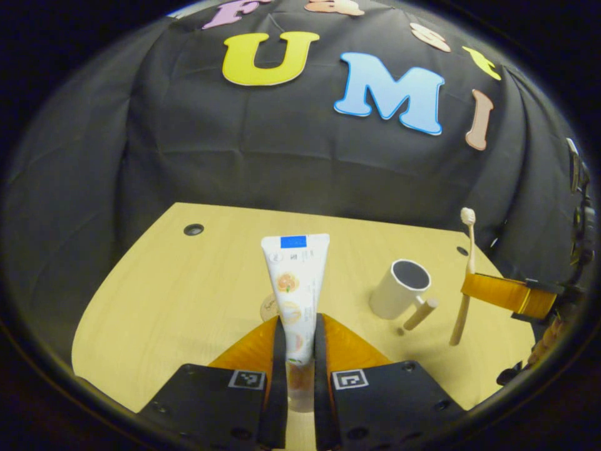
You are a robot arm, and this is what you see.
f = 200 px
### Which is closer: the white cup @ x=400, y=287, the white toothpaste tube @ x=295, y=287?
the white toothpaste tube

### At what distance from the camera does the wooden desk @ x=174, y=294 appear, in mm? No need to be exact.
approximately 315mm

### What's the camera depth reading for the point at x=188, y=131, in mm? No need to be exact.
approximately 588mm

### Guess how far the point at x=196, y=220 is from the lens. [mm] No need to be exact.
approximately 570mm

